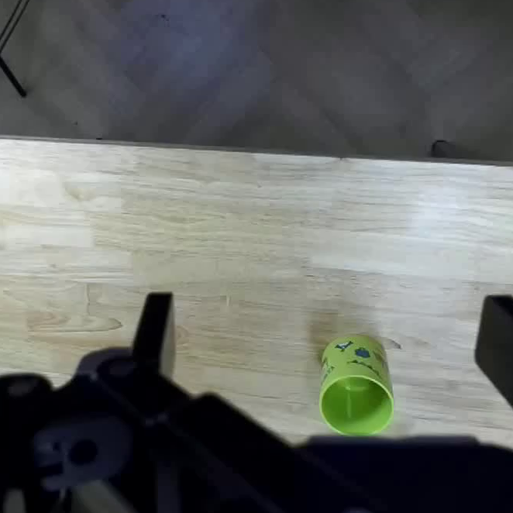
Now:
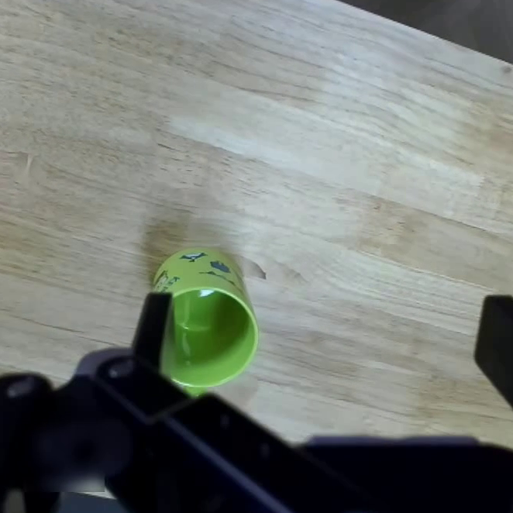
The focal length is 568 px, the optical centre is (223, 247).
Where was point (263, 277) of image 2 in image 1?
[399, 347]
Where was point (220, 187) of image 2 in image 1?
[354, 294]
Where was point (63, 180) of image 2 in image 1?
[250, 307]
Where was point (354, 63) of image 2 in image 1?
[432, 197]
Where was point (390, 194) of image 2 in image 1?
[485, 277]
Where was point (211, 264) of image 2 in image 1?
[355, 352]
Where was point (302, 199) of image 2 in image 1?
[416, 292]
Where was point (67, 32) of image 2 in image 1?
[235, 222]
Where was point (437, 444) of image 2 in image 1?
on the gripper
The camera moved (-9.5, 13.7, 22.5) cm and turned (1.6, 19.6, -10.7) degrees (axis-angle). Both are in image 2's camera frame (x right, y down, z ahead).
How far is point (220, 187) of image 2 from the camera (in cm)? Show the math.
In image 1: (354, 294)
Lens distortion: small
Corrected for the turn = (354, 294) rotated by (-1.6, -19.6, 10.7) degrees = (146, 314)
Parallax in y = 314 - 187 = 127 px
Pixels from centre = 314 - 247 = 67 px
Depth = (focal length × move down - pixels from centre × move ahead) / parallax = (568 × 13.7 - 67 × 22.5) / 127 = (7781.6 - 1507.5) / 127 = 6274.1 / 127 = 49.4 cm
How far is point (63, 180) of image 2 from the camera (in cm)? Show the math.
In image 1: (250, 307)
Lens distortion: small
Corrected for the turn = (250, 307) rotated by (-1.6, -19.6, 10.7) degrees = (37, 312)
Parallax in y = 312 - 180 = 132 px
Pixels from centre = 312 - 247 = 65 px
Depth = (focal length × move down - pixels from centre × move ahead) / parallax = (568 × 13.7 - 65 × 22.5) / 132 = (7781.6 - 1462.5) / 132 = 6319.1 / 132 = 47.9 cm
